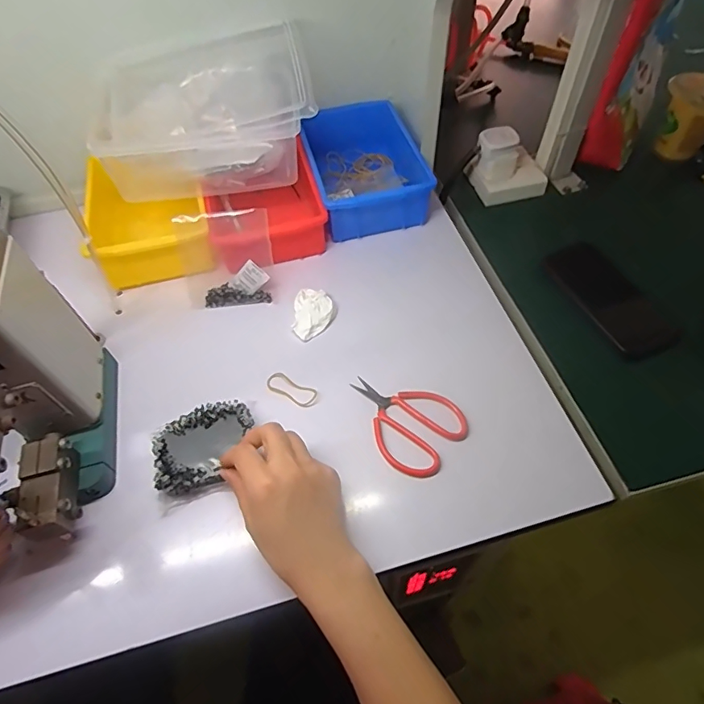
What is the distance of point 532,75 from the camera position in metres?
0.939

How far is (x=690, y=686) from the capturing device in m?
0.985

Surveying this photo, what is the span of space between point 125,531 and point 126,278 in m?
0.280

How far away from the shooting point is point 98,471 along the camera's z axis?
0.426 metres

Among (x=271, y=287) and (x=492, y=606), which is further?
(x=492, y=606)

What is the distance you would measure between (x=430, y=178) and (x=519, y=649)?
96.2cm

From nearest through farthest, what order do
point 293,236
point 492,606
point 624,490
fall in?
point 624,490
point 293,236
point 492,606

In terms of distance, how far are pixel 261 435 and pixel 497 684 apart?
0.875 meters

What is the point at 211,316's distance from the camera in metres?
0.554

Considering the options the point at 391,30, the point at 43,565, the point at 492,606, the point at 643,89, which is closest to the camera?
the point at 43,565

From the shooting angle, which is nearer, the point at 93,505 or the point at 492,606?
the point at 93,505

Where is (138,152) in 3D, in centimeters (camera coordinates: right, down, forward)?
(-22.7, -21.2, 52.0)

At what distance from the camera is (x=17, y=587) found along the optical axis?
1.299 ft

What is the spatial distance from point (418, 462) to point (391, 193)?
0.306 m

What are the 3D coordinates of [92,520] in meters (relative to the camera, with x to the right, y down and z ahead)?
(-0.224, 0.146, 0.421)

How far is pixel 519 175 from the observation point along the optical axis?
2.234 feet

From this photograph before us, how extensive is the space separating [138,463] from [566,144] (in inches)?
26.06

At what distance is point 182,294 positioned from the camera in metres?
0.571

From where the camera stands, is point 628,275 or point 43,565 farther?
point 628,275

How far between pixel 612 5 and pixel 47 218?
74.0 centimetres

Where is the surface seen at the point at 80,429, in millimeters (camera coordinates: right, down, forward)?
(-244, 70, 438)

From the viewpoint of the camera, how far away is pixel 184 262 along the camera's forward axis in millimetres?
563

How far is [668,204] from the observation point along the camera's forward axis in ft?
2.843
